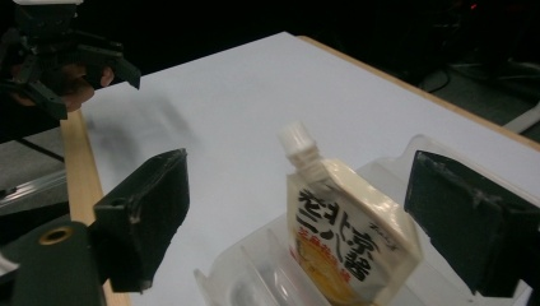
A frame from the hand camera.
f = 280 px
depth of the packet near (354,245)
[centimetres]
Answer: 15.8 centimetres.
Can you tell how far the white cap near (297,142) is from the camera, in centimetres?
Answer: 15.8 centimetres.
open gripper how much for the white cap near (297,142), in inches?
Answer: 0.6 inches.
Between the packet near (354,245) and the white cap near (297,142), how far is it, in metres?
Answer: 0.068 metres.
